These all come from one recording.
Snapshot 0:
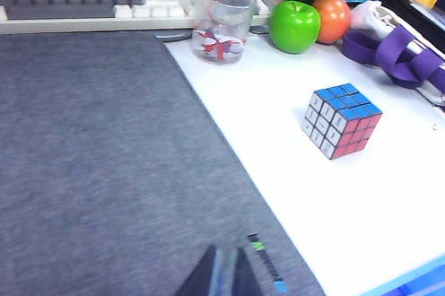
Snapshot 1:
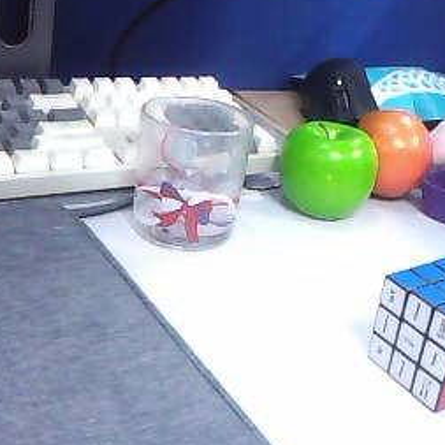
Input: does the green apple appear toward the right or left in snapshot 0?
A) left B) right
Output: B) right
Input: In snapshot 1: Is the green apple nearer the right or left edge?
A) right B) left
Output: A) right
